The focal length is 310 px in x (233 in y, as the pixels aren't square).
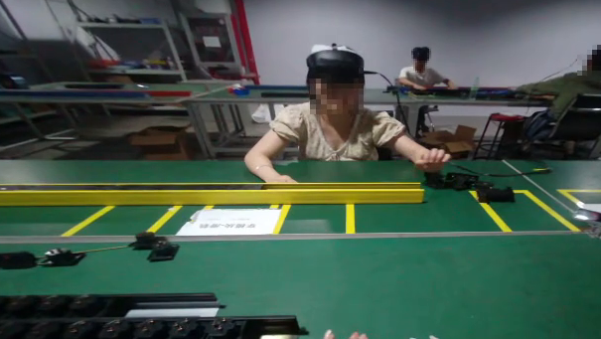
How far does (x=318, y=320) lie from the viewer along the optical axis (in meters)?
0.441

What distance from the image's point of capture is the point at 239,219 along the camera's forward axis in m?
0.815

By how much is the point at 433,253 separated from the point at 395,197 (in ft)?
0.900

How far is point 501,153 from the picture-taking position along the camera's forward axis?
3370mm

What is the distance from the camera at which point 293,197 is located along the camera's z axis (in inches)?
33.80

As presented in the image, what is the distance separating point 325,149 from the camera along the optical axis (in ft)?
4.169

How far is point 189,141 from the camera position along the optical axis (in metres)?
3.962

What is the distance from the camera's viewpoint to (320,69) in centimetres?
107.1

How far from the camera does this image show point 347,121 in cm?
122.3

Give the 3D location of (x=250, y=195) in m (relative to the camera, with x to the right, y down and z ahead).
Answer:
(-0.127, 0.095, 0.864)

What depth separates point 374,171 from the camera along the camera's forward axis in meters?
1.140

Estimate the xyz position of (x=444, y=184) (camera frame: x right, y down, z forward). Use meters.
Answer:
(0.464, 0.053, 0.957)

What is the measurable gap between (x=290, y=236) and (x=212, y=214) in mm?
247

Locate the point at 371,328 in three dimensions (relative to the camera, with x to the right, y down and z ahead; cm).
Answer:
(10.0, 31.6, 40.5)
